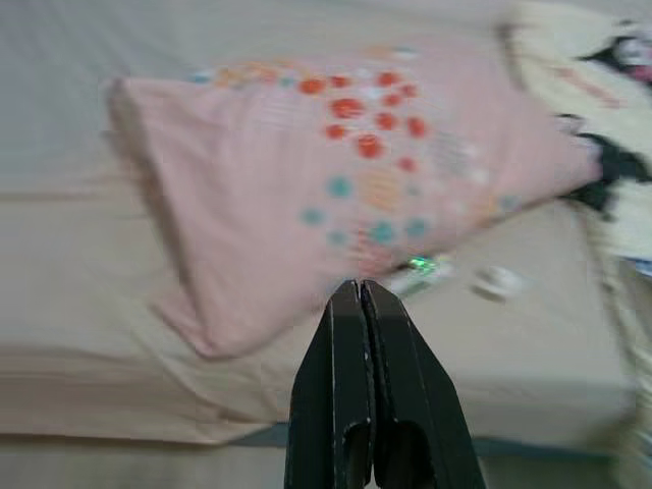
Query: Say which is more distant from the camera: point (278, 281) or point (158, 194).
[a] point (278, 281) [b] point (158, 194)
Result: [b]
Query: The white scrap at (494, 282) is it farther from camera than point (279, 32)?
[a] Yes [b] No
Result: [b]
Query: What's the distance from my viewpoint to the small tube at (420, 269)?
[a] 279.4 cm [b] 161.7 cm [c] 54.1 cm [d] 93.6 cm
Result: [c]
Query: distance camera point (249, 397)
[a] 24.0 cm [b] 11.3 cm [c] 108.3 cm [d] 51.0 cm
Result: [d]
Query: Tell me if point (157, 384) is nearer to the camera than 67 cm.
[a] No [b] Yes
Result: [b]
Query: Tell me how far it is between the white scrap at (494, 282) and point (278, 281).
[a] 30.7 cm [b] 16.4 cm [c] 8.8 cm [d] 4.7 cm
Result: [a]
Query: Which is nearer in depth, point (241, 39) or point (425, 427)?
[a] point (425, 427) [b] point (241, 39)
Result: [a]
